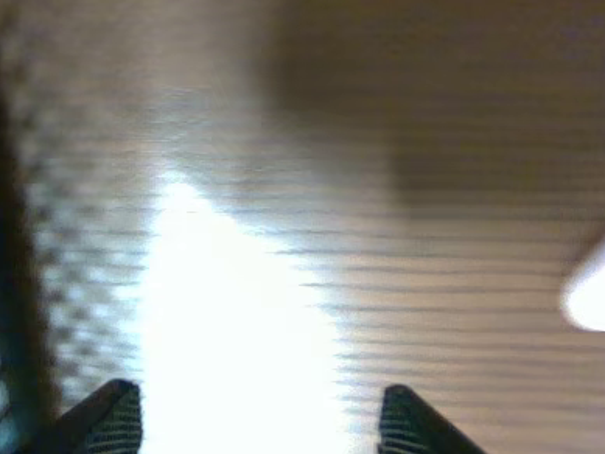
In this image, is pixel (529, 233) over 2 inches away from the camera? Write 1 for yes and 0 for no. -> 1
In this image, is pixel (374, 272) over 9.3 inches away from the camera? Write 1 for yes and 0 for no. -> 0
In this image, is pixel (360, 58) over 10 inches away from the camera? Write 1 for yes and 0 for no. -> 0
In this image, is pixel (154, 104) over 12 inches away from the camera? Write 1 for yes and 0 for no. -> 0
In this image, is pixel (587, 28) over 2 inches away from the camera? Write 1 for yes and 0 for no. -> 1
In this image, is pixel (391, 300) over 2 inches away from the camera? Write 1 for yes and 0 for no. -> 1
